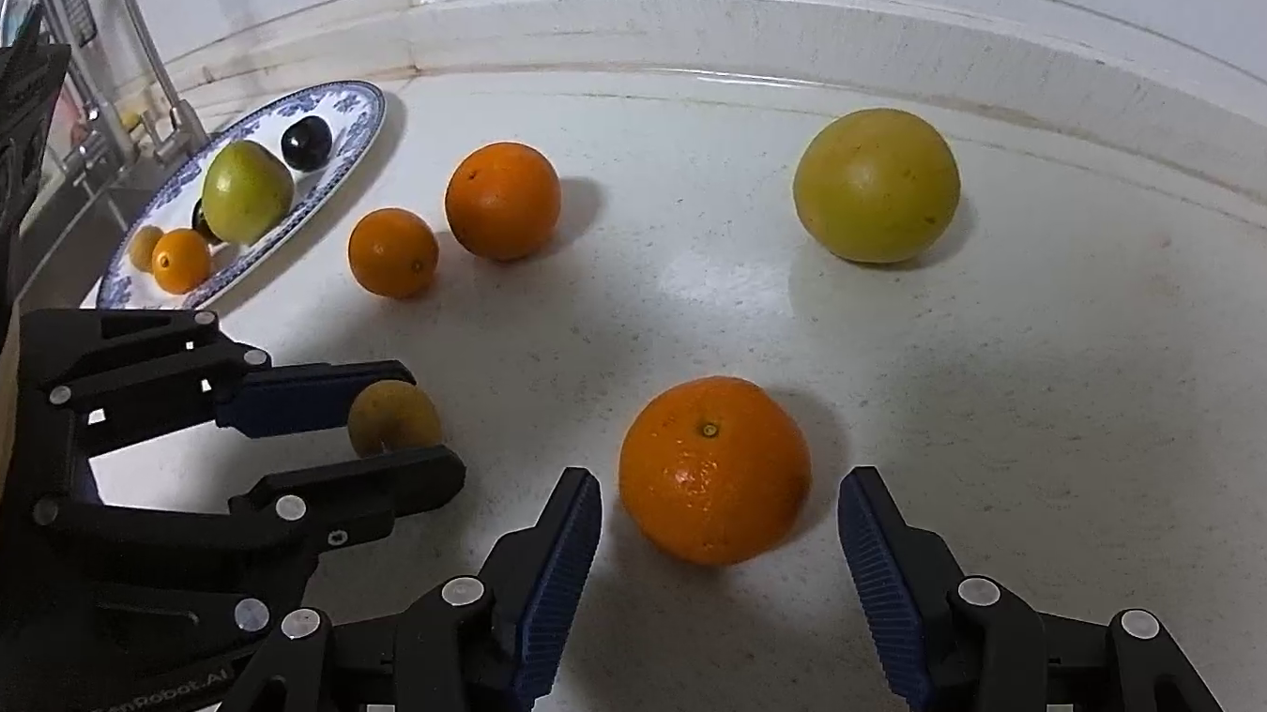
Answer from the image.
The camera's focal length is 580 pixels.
Operator: will need to grip the orange, how wide is it
Measure in cm.
Robot: 4.0 centimetres
